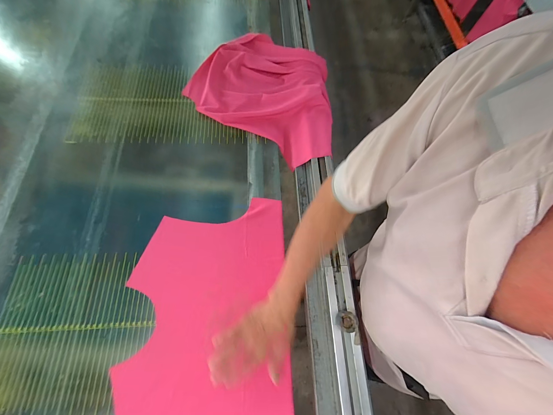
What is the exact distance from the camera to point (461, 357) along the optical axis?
0.674 ft

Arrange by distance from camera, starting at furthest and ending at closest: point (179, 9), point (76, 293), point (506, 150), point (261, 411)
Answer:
point (179, 9) > point (76, 293) > point (261, 411) > point (506, 150)

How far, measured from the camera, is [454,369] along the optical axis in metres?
0.22

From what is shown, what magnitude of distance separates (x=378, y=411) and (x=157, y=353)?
1.13 meters

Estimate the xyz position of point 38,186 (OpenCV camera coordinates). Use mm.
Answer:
(-551, -49, 550)

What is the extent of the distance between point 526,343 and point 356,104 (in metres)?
1.70

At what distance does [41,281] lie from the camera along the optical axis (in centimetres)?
47.2

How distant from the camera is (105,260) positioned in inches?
19.79

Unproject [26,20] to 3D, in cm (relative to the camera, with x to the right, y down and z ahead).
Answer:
(-75.8, -56.6, 72.2)

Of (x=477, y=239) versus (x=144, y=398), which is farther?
(x=144, y=398)

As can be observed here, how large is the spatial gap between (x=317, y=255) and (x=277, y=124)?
378 millimetres

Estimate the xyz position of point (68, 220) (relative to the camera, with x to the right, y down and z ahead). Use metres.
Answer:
(-0.458, 0.029, 0.525)

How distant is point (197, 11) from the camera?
2.572ft

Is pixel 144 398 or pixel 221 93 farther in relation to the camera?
pixel 221 93

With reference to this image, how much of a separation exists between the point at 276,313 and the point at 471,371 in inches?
11.39

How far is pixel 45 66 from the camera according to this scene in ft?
2.20

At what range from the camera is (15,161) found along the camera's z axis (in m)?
0.56

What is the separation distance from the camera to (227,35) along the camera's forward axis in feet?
2.59

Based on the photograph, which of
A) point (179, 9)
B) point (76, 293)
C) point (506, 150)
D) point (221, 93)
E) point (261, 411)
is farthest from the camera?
point (179, 9)

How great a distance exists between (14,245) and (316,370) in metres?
0.66

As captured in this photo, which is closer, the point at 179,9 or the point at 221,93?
the point at 221,93

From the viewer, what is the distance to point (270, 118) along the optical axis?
63.5 centimetres

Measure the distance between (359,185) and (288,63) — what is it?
0.54m
